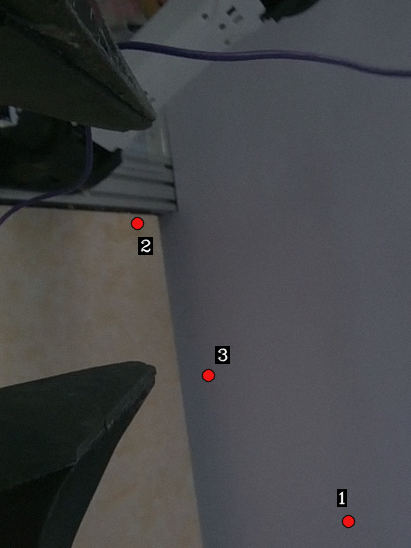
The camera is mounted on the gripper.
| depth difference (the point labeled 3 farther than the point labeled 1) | 0.12 m |
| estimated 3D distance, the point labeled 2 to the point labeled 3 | 0.27 m |
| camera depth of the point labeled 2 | 0.73 m |
